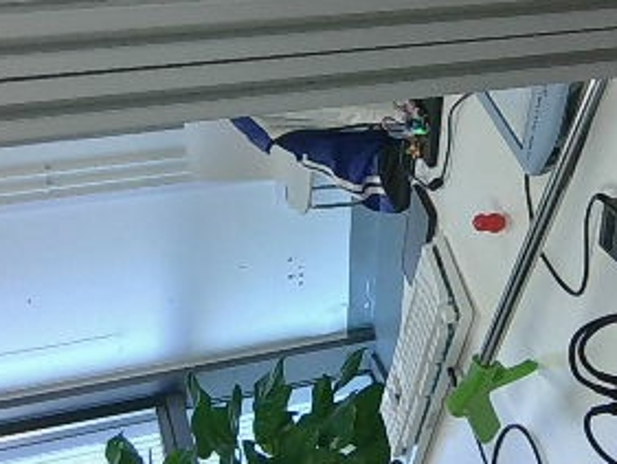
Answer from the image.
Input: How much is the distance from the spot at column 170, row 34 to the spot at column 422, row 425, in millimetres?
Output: Approximately 1096 mm
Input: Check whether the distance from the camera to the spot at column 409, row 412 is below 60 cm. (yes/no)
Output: No
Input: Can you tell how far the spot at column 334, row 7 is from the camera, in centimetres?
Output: Approximately 49 cm
